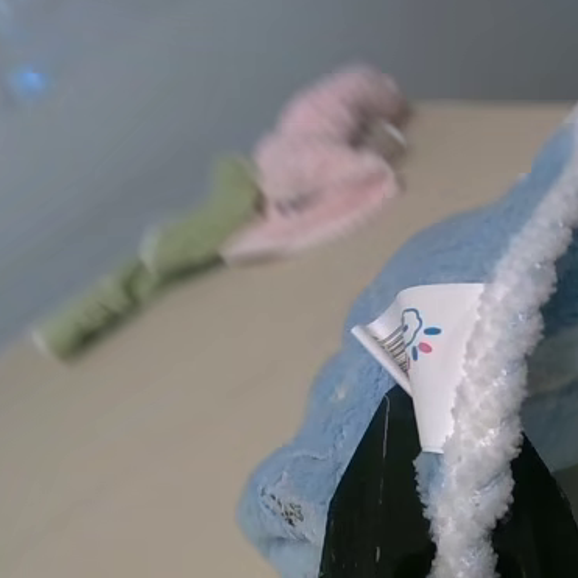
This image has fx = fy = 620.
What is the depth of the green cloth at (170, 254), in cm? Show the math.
True size ~ 27.4 cm
Opposite edges: (55, 358), (256, 178)
Apparent size = sqrt((256 - 55)**2 + (358 - 178)**2) = 270 px
Distance from the camera = focal length * true size / apparent size = 620 * 27.4 / 270 = 62.9 cm
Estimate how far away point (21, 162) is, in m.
0.918
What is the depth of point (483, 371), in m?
0.091
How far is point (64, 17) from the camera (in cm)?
88.1
